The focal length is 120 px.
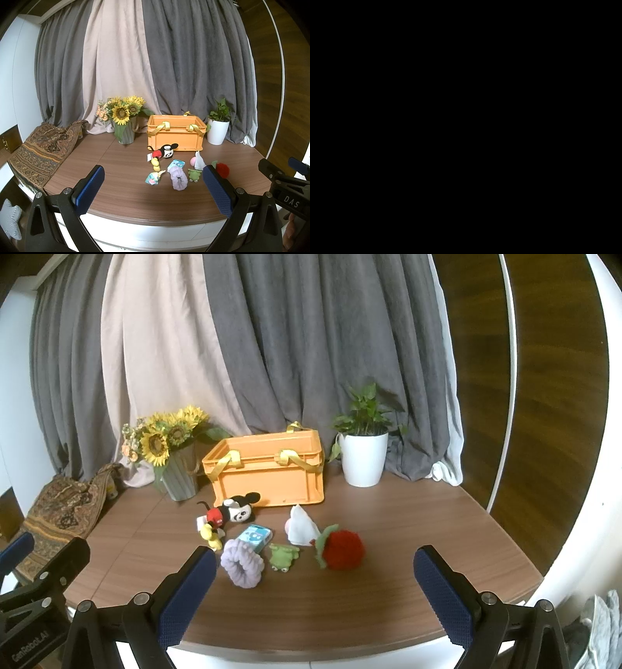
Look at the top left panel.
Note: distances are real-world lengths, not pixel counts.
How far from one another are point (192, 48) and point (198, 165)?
2.135 ft

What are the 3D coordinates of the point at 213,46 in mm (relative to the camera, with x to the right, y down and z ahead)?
(359, -518, 514)

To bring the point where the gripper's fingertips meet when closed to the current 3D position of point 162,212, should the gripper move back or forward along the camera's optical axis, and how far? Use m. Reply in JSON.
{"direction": "forward", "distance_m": 0.161}

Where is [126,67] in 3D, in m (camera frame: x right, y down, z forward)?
(-0.160, -0.385, 0.628)

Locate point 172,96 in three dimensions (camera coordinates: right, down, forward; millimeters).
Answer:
(113, -211, 688)

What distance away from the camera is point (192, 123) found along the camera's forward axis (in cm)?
68.4

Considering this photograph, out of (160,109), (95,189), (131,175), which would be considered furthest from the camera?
(160,109)

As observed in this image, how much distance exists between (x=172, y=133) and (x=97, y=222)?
493 mm

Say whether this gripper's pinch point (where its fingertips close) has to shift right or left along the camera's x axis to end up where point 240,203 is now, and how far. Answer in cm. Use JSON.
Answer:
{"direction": "right", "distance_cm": 5.4}

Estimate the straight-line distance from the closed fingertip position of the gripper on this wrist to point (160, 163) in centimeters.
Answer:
39.7

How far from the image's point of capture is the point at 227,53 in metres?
0.47

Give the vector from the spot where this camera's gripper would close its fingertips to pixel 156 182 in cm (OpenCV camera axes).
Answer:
(0.9, 13.7, 25.0)

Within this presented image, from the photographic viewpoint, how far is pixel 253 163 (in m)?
0.44

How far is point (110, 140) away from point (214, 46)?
34.45 inches

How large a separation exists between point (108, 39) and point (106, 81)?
0.28 metres

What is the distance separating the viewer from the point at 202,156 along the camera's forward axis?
0.55 metres

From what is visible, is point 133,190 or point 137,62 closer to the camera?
point 133,190

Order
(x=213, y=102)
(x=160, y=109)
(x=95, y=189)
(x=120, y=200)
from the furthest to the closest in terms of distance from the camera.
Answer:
(x=160, y=109) > (x=213, y=102) > (x=120, y=200) > (x=95, y=189)

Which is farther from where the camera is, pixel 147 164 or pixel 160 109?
pixel 160 109

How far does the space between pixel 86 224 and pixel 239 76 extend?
99.7 centimetres

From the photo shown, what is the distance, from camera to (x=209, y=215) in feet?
0.86

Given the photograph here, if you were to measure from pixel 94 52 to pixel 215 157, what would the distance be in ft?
3.10

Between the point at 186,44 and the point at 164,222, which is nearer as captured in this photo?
the point at 164,222

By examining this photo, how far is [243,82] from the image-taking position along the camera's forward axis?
476mm

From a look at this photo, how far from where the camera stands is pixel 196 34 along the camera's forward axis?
18.79 inches

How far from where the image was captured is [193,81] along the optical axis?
656 mm

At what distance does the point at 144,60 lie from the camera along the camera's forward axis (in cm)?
63.6
